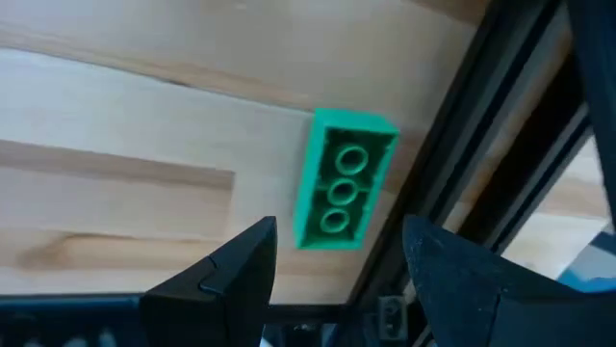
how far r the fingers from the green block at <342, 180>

approximately 2.8 centimetres

